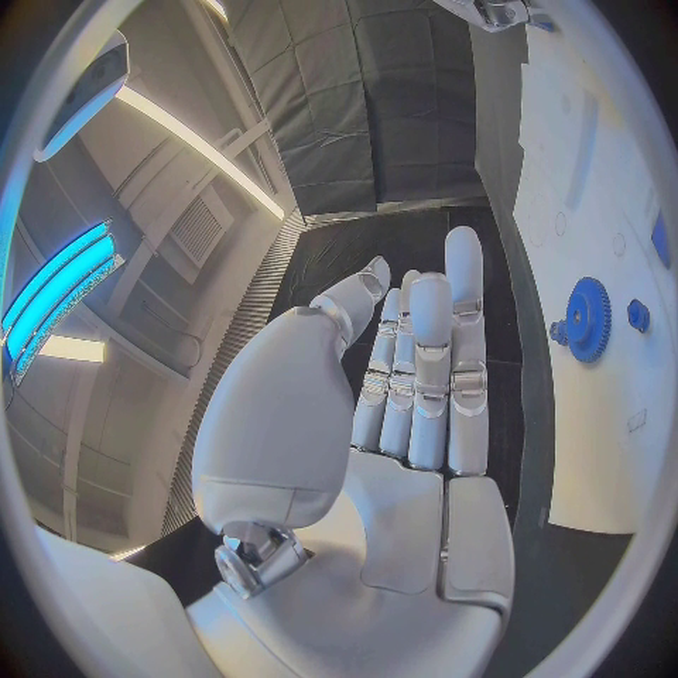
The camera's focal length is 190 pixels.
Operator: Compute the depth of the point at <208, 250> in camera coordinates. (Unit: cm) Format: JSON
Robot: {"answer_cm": 140.4}
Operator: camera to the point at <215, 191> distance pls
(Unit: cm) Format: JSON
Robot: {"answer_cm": 133.7}
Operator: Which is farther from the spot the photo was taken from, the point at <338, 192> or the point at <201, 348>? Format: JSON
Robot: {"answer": "point at <201, 348>"}
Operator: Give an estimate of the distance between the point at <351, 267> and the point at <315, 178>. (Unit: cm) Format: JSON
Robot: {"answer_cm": 52.5}
